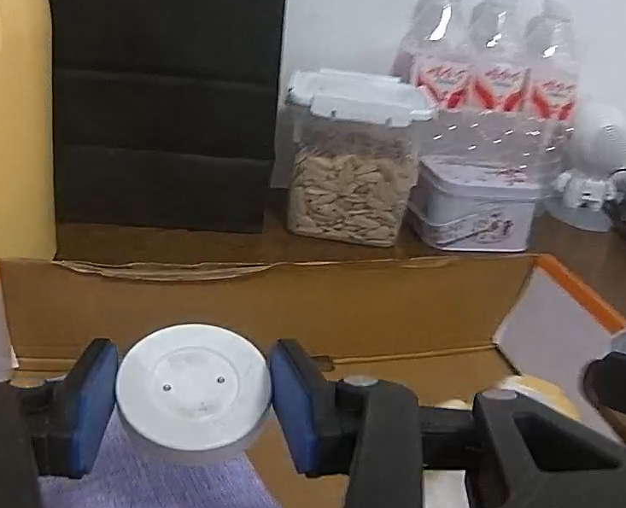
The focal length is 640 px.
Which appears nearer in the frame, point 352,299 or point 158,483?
point 158,483

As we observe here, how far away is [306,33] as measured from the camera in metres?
0.59

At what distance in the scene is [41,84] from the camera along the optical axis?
38.1 cm

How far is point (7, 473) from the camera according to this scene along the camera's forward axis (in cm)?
7.0

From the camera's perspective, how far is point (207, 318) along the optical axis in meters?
0.35

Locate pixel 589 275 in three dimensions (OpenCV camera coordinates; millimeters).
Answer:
(259, 24, 555)

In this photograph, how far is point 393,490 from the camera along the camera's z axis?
7.6 centimetres

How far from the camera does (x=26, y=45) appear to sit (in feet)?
1.16

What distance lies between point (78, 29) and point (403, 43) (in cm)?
31.7

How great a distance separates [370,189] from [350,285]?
17.6cm

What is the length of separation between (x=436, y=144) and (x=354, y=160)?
13.0 centimetres

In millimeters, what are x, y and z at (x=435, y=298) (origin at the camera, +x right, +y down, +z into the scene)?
(75, 27, 386)

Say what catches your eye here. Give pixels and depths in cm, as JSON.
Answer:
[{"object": "white disc lid", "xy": [193, 388], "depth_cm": 13.9}]

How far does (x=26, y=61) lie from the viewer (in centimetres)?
35.6

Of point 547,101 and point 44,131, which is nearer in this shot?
point 44,131

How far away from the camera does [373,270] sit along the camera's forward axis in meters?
0.36

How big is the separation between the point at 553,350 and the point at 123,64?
0.38m
